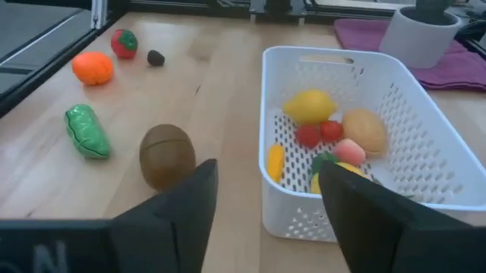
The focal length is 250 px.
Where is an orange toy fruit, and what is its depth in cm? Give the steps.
Position in the image: (92, 63)
Opposite edges: (91, 51), (94, 84)
Span in pixels = sqrt((94 - 91)^2 + (84 - 51)^2) = 33 px
Physical span: about 4.7 cm
Depth = focal length * physical span / span in pixels = 250 * 4.7 / 33 = 35.6 cm
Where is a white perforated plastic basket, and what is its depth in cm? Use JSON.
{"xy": [429, 169], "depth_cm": 20.8}
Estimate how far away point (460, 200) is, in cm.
17.1
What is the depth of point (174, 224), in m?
0.062
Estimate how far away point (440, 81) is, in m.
0.387
